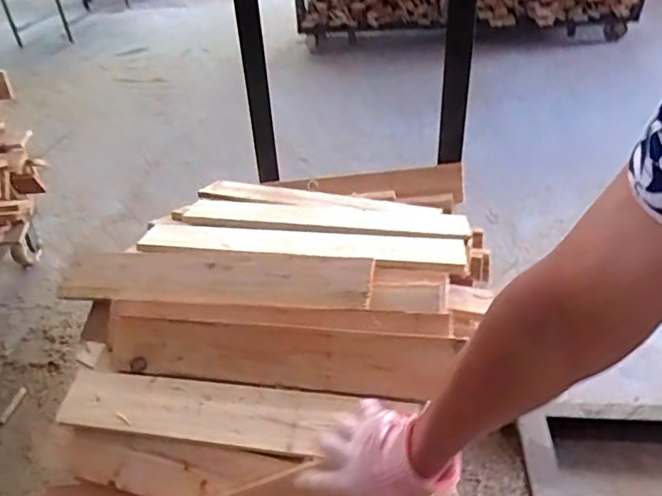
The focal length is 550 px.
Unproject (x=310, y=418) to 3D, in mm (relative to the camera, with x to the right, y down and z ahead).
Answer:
(-26, 218, 707)

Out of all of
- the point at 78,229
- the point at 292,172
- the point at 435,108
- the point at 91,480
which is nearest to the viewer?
the point at 91,480

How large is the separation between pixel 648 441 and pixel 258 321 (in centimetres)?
77.4

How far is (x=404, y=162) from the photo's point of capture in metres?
2.26

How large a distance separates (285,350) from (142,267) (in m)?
0.28

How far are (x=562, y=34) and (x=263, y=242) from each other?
2.30 m

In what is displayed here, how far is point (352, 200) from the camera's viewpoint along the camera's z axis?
1.08m

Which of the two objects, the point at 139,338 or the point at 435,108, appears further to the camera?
the point at 435,108

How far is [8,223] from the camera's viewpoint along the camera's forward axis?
128.2cm

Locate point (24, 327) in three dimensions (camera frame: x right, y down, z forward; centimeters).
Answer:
(-79.9, 20.8, 141.0)

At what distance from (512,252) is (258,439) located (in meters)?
1.05

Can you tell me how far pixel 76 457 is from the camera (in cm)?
77.1

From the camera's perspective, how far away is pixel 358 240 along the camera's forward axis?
877 millimetres

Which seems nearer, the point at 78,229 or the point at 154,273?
the point at 154,273

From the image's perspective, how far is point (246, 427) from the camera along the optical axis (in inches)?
28.20

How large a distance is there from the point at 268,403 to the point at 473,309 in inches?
14.26

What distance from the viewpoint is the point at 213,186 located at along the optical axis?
1.15 metres

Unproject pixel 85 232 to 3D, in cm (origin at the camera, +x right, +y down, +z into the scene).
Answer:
(-80.3, -5.1, 177.1)

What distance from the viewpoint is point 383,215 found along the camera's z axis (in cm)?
99.9

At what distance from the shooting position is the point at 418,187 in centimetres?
110.7

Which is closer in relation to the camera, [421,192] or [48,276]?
[421,192]

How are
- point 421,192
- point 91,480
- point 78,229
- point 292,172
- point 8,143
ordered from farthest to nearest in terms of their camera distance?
1. point 292,172
2. point 78,229
3. point 8,143
4. point 421,192
5. point 91,480

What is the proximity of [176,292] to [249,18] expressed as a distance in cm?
59.4
